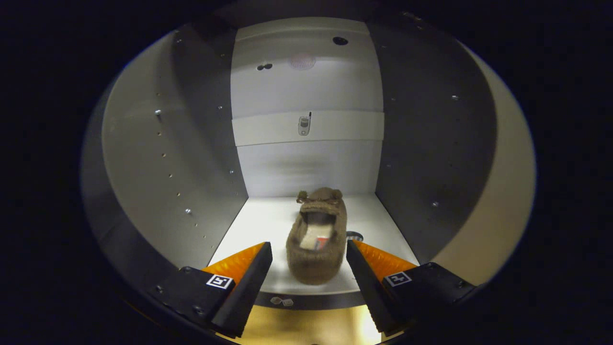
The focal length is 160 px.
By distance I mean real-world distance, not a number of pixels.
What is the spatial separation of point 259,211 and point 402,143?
1.126ft

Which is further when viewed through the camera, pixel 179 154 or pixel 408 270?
pixel 179 154

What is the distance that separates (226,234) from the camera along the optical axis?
0.872 feet

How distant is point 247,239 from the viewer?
0.843 ft

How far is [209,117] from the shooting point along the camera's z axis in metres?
0.222

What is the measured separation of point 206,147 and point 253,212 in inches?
7.80

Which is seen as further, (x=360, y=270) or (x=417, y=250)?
(x=417, y=250)

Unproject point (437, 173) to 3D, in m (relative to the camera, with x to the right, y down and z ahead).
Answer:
(0.169, -0.008, 0.159)

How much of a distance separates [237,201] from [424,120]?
0.408 m

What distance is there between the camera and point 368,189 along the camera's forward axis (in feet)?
1.289

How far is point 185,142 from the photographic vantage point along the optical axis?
16.9cm

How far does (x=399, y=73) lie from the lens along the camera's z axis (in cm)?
18.2

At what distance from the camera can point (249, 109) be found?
0.295 meters

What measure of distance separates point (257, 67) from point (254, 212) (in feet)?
1.256

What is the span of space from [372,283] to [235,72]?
0.449 meters

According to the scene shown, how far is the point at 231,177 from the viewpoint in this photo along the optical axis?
1.032 ft

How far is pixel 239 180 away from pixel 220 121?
16.9 cm

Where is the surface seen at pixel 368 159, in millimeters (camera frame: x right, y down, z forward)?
(138, -51, 349)

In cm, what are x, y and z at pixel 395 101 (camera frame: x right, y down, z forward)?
(16.2, -16.9, 23.2)

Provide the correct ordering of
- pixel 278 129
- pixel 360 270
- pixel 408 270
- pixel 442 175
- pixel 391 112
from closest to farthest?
1. pixel 408 270
2. pixel 360 270
3. pixel 442 175
4. pixel 391 112
5. pixel 278 129

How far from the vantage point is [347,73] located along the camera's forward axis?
25.2 cm

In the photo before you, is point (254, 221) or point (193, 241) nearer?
point (193, 241)

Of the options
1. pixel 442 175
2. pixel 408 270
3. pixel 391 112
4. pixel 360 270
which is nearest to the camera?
pixel 408 270
